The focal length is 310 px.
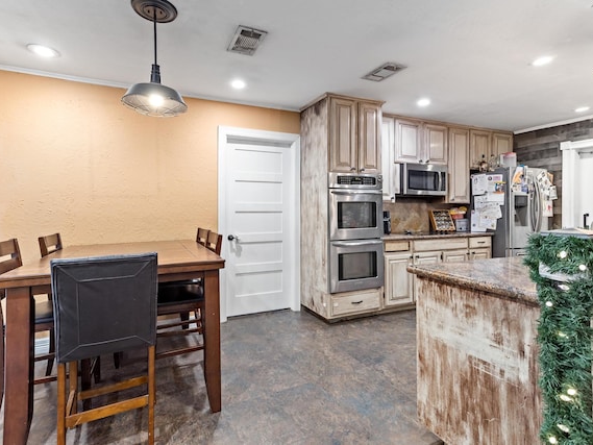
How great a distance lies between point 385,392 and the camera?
2115mm

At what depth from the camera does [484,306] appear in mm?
1339

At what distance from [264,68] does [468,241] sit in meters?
3.26

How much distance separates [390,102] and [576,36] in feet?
5.32

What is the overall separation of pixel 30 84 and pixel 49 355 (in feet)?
7.63

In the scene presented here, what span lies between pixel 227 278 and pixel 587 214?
4.68 meters

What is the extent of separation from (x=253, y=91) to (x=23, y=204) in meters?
2.33

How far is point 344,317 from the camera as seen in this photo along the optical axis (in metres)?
3.44

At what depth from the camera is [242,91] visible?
3168 millimetres

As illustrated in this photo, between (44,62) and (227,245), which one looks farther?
(227,245)

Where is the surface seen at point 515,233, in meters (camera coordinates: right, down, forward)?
(2.83, 0.15, 4.10)

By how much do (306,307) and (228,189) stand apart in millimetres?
1678

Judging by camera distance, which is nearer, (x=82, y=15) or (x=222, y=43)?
(x=82, y=15)

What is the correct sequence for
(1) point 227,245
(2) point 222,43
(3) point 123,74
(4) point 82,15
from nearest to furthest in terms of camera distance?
(4) point 82,15 → (2) point 222,43 → (3) point 123,74 → (1) point 227,245

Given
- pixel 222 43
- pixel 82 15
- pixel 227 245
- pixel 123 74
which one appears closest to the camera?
pixel 82 15

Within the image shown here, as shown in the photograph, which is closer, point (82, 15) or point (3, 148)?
point (82, 15)

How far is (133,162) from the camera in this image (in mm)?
3060

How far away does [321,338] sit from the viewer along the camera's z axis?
3.02 metres

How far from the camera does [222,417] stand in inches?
72.9

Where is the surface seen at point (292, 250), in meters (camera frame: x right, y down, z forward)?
(-0.05, 0.35, 3.87)

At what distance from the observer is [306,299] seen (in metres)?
3.74

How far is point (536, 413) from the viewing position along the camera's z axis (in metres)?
1.17

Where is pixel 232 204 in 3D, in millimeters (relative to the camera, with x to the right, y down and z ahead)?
(-725, -202, 3550)
